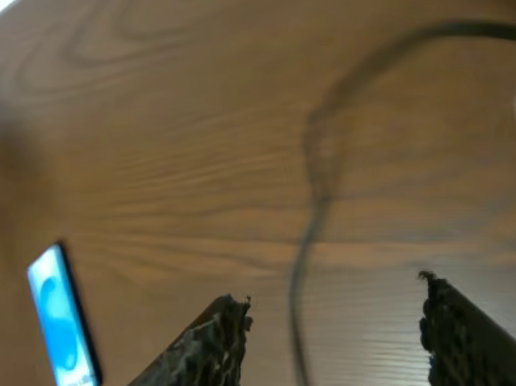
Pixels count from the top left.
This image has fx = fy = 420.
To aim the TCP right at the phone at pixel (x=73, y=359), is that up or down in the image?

down

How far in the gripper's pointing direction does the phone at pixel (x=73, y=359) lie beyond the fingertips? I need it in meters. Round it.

approx. 0.23 metres

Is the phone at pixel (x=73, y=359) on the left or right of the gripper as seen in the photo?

left

